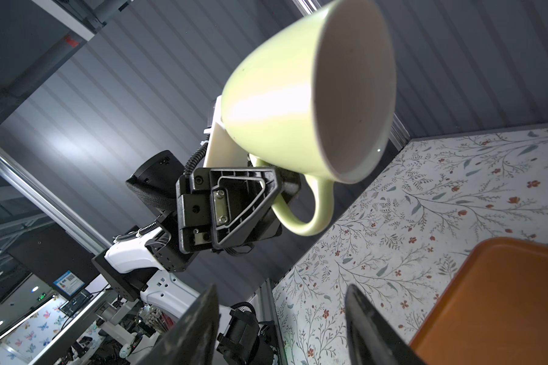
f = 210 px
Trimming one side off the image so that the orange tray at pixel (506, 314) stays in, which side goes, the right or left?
left

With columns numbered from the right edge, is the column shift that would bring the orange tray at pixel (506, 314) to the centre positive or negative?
positive

